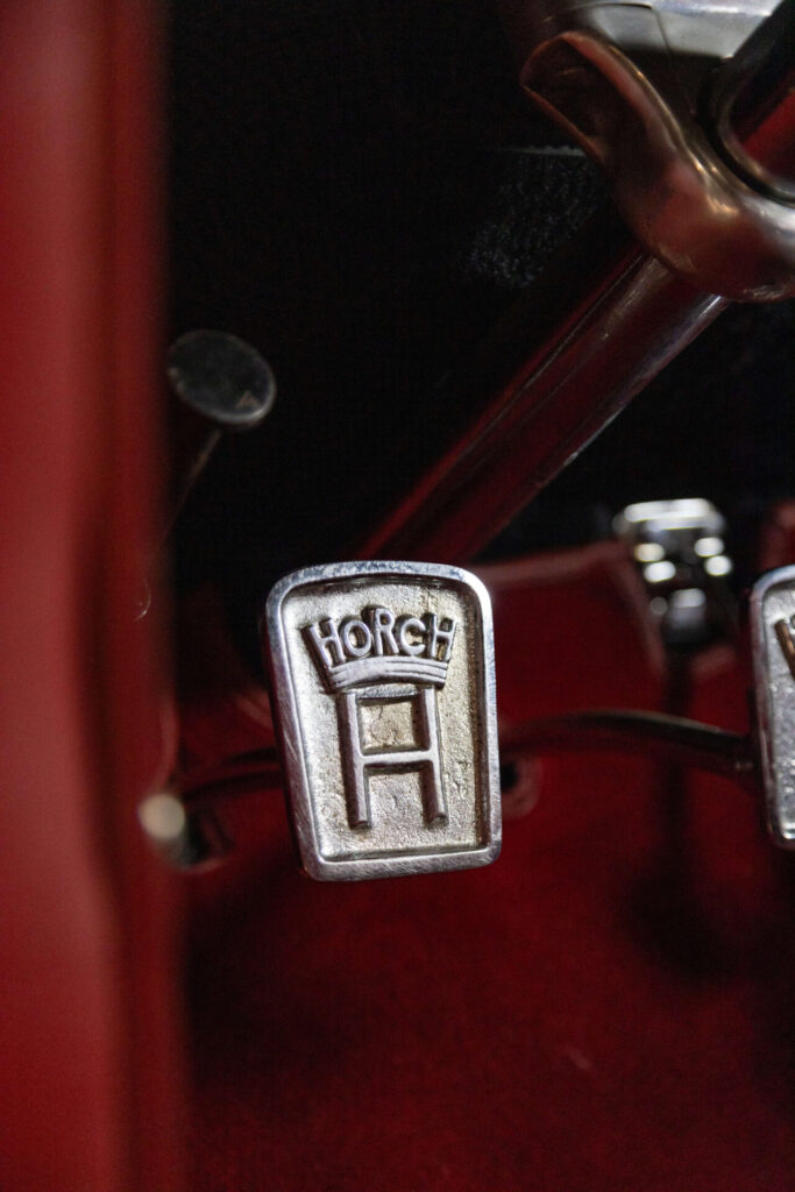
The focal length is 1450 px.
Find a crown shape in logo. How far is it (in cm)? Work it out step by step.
Location: (382, 648)
Endpoints: (310, 650), (452, 646)
Apparent span = sqrt((452 - 310)**2 + (650 - 646)**2) = 142 px
Actual span ~ 3.7 cm
Depth = focal length * actual span / apparent span = 1450 * 3.7 / 142 = 37.8 cm
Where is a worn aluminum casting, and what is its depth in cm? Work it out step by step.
Location: (388, 717)
Endpoints: (368, 562), (406, 873)
Apparent span = sqrt((406 - 368)**2 + (873 - 562)**2) = 313 px
Actual span ~ 8.3 cm
Depth = focal length * actual span / apparent span = 1450 * 8.3 / 313 = 38.5 cm
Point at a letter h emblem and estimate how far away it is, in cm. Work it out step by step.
Location: (392, 753)
Endpoints: (382, 688), (426, 822)
Apparent span = sqrt((426 - 382)**2 + (822 - 688)**2) = 141 px
Actual span ~ 3.7 cm
Depth = focal length * actual span / apparent span = 1450 * 3.7 / 141 = 38.0 cm
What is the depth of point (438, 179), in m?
0.503
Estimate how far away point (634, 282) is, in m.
0.390
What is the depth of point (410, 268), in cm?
54.9
